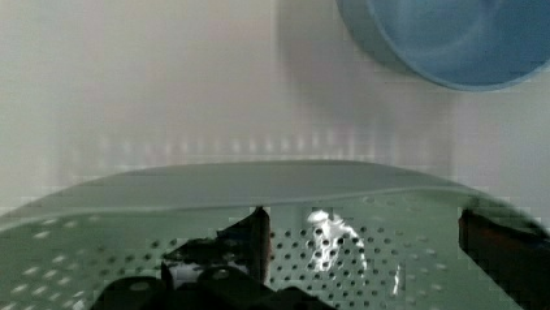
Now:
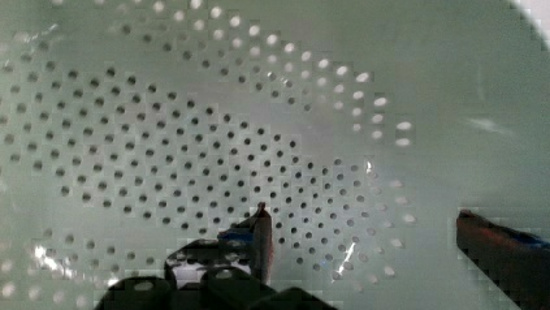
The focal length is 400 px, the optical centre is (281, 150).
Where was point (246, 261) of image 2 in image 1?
on the gripper
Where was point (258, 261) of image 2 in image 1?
on the gripper
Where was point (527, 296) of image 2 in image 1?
on the gripper
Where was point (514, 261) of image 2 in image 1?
on the gripper
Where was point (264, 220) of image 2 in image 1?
on the gripper
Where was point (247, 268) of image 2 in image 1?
on the gripper
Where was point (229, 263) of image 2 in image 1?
on the gripper
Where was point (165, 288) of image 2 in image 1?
on the gripper
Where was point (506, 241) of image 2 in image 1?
on the gripper
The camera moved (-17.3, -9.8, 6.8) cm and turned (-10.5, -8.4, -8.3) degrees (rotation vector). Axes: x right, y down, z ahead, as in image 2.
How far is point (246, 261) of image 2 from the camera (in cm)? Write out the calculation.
Match in image 1: it moves with the camera, so can't triangulate
Estimated depth ≈ 11.3 cm
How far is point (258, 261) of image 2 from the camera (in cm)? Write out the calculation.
Match in image 1: it moves with the camera, so can't triangulate
Estimated depth ≈ 11.7 cm
